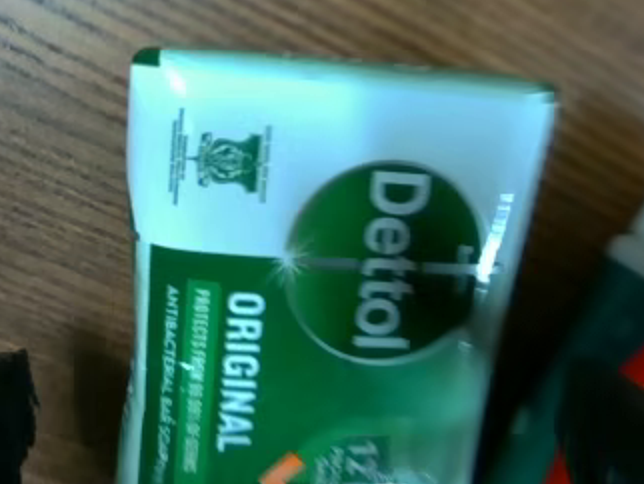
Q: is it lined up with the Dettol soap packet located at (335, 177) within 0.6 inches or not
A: No.
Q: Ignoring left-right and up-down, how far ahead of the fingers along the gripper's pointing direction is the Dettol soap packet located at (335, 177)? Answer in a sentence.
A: The forward offset of the Dettol soap packet located at (335, 177) from the gripper's fingertips along the approach axis is 0.2 inches.
